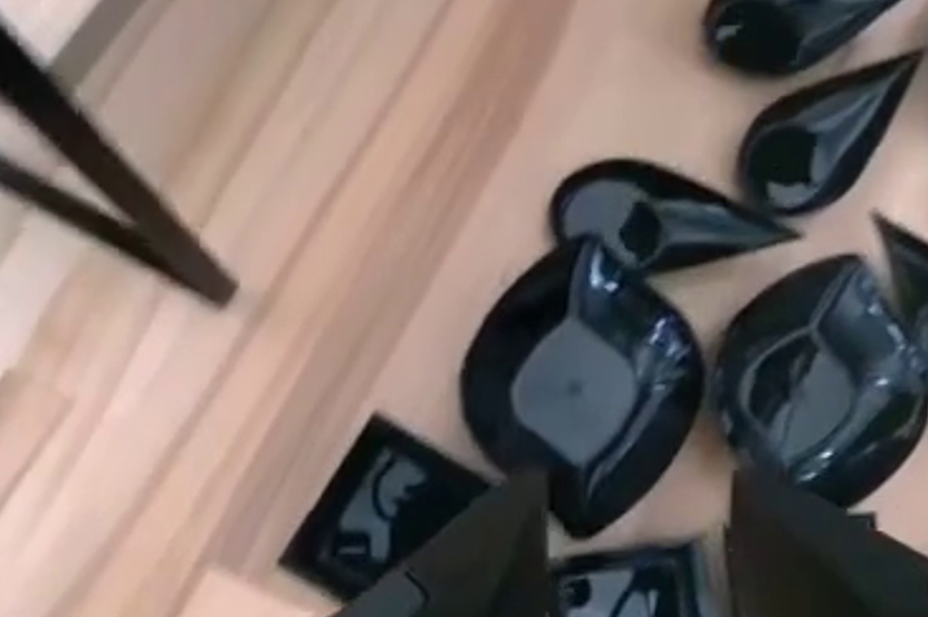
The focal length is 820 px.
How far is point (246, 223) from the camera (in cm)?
31.1
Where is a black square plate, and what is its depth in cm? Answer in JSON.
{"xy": [398, 494], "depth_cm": 29.5}
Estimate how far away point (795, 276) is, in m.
0.320
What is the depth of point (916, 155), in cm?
36.3
